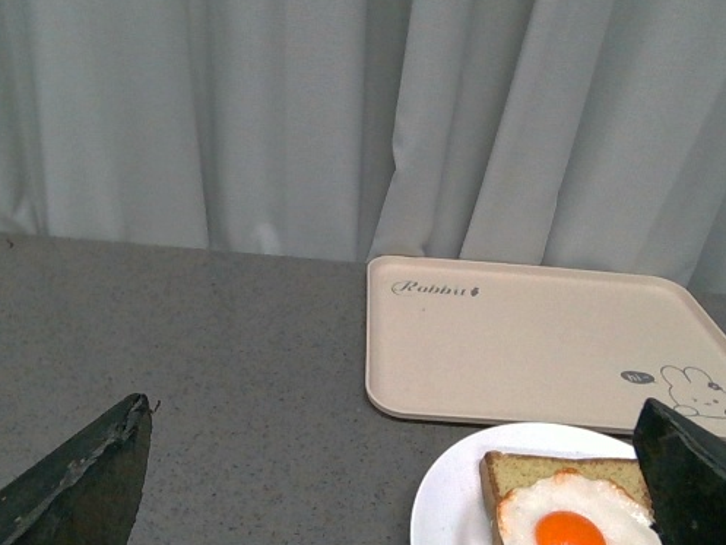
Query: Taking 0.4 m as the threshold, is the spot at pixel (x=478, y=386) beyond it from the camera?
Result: yes
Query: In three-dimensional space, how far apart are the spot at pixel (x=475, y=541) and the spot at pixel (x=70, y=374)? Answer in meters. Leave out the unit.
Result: 0.363
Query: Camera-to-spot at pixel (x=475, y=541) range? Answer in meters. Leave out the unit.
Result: 0.376
